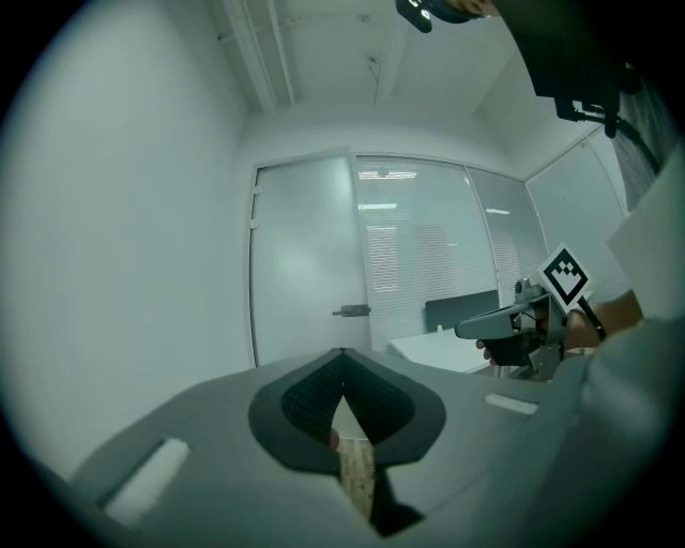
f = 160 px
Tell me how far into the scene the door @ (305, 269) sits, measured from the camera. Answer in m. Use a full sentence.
Measured from the camera, the door @ (305, 269) is 1.151 metres away.
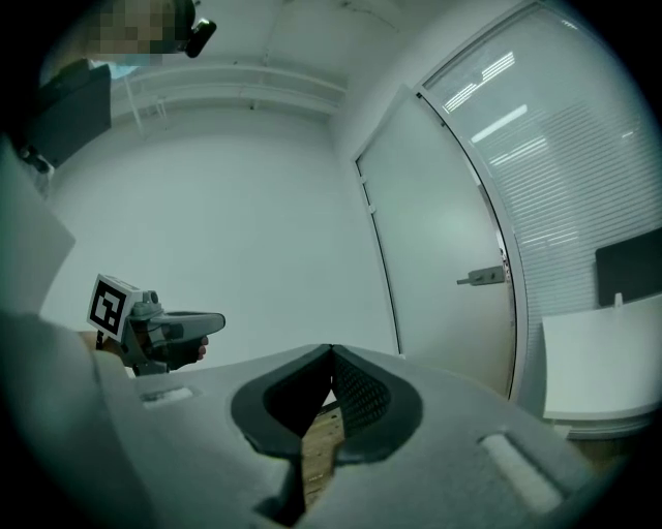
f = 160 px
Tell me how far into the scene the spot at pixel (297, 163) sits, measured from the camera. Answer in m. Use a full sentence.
Measured from the camera, the spot at pixel (297, 163) is 1.429 metres away.
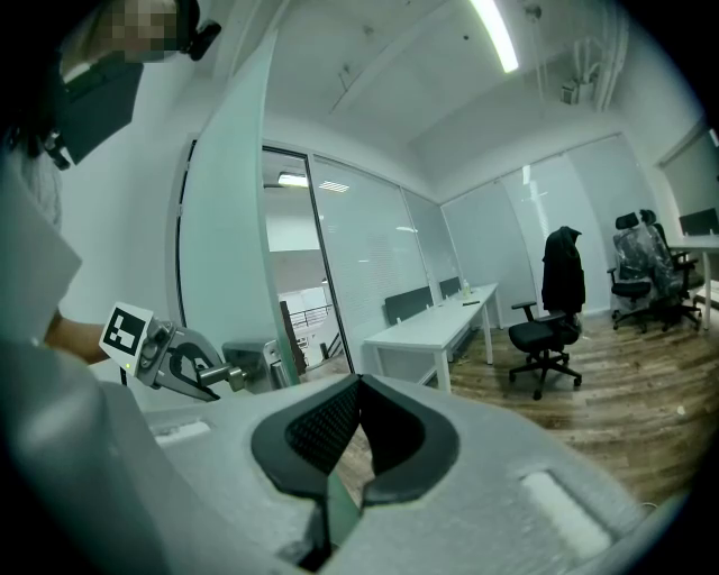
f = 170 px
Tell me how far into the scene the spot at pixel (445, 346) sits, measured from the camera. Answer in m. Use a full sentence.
Measured from the camera, the spot at pixel (445, 346) is 0.762 metres away.
